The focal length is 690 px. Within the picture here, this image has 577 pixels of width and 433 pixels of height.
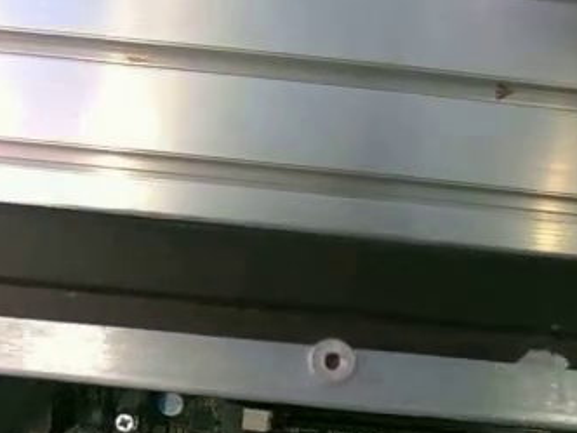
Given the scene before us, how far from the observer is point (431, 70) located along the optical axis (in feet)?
0.846

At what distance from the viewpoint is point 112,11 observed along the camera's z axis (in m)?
0.253

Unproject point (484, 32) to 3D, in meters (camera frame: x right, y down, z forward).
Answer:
(0.071, -0.067, 0.260)

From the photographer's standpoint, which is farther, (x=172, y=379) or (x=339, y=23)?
(x=339, y=23)

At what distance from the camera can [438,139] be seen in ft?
0.836

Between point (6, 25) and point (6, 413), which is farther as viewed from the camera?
point (6, 25)

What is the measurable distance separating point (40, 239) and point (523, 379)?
0.054 metres

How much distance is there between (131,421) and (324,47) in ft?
0.482

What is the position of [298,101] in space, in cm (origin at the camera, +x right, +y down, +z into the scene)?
(0.3, -4.1, 25.4)

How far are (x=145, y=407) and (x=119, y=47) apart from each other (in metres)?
0.128

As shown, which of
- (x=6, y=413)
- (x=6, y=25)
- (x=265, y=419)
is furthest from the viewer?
(x=6, y=25)

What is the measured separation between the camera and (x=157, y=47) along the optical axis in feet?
0.832

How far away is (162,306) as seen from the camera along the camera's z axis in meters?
0.074

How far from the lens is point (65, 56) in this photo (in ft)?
0.824

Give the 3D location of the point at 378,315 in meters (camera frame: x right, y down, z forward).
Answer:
(0.010, 0.011, 0.074)

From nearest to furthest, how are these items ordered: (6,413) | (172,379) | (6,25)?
(172,379)
(6,413)
(6,25)

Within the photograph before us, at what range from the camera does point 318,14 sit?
10.13 inches

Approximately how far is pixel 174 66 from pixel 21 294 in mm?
191

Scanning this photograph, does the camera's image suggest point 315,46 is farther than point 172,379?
Yes

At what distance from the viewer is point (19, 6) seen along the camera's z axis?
0.825 ft

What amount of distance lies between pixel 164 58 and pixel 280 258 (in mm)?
195

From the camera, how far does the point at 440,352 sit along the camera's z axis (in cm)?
7.4
